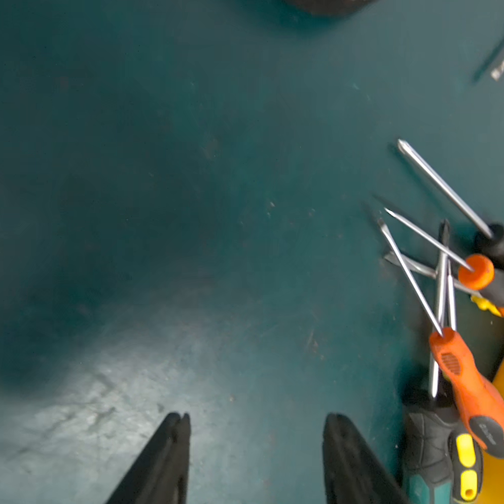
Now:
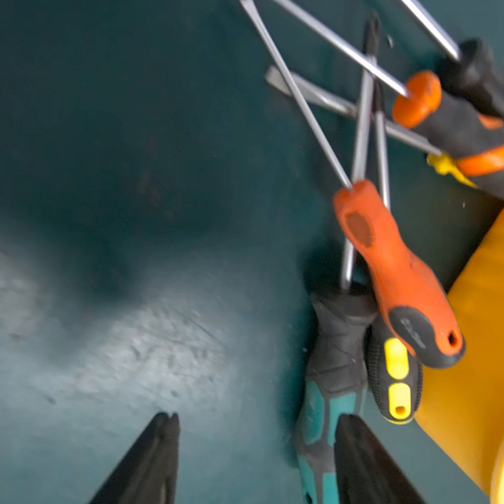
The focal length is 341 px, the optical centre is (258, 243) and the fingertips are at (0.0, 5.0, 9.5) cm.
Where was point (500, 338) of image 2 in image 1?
out of view
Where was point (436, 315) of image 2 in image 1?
out of view
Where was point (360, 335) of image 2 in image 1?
[448, 435]
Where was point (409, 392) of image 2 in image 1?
[476, 477]
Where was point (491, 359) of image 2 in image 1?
out of view
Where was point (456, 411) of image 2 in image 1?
out of view
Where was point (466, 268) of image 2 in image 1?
[498, 374]
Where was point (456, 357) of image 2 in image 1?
out of view
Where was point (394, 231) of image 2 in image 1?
[473, 364]
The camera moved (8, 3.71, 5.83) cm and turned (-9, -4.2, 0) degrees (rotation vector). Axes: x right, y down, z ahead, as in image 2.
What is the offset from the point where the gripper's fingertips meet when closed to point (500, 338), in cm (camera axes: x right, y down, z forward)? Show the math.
Match in image 1: out of view, so can't triangulate
Depth by eye ≈ 15.7 cm
Right of the camera ≈ 11.2 cm
Down from the camera ≈ 4.1 cm
From the fingertips = (right, down, depth) − fingertips = (11.2, 4.1, 15.7) − (0.0, 5.0, 9.5) = (11.2, -0.9, 6.2) cm
If I closed now, would that point be between the fingertips? no
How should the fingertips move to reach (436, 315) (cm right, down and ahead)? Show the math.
Match in image 1: out of view, so can't triangulate
Depth by eye ≈ 13.3 cm
Right of the camera ≈ 7.0 cm
Down from the camera ≈ 2.6 cm
From the fingertips = (right, down, depth) − fingertips = (7.0, 2.6, 13.3) − (0.0, 5.0, 9.5) = (7.0, -2.4, 3.8) cm
If I closed now, would that point be between the fingertips? no
